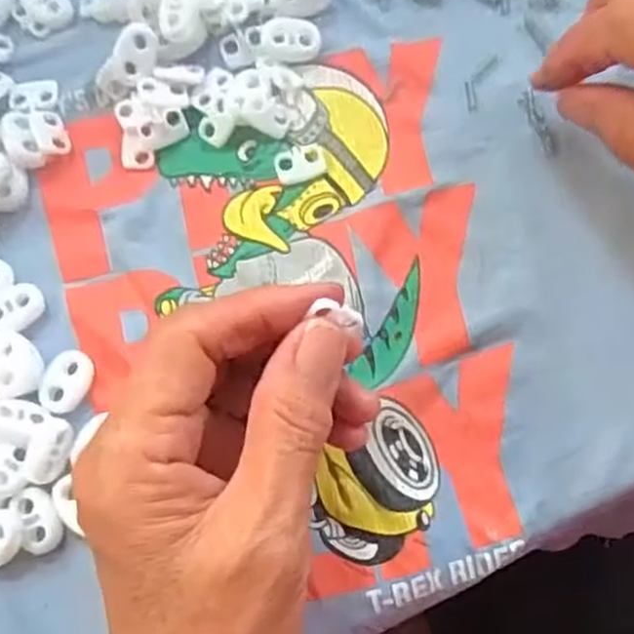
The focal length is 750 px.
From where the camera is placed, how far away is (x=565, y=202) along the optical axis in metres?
0.277

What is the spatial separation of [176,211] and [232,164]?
2.8cm

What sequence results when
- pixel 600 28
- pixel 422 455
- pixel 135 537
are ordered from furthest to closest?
pixel 422 455 → pixel 600 28 → pixel 135 537

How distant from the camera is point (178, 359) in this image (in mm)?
201

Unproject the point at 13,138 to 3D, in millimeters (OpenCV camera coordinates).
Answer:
(-111, -65, 290)

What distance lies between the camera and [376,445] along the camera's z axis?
0.260m

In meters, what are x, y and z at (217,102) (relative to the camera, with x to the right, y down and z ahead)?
(-0.037, -0.079, 0.292)

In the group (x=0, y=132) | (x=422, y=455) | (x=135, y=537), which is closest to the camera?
(x=135, y=537)

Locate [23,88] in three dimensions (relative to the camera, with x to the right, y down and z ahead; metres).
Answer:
(-0.111, -0.086, 0.303)

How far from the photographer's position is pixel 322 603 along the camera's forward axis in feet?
0.800

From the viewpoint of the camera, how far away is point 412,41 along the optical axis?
0.983 feet

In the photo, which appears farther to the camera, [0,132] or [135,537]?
[0,132]

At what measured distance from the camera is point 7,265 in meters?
0.283

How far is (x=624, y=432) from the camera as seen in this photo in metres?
0.252

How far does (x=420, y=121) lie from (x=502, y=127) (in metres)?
0.031

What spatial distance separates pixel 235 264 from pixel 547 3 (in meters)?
0.159

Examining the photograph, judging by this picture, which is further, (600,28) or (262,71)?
(262,71)

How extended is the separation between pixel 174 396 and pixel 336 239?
0.105 metres

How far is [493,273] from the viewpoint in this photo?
272 mm

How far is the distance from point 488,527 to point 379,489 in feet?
0.128

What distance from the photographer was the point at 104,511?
190mm

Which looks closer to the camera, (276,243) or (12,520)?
(12,520)

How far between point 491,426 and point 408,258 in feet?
0.223
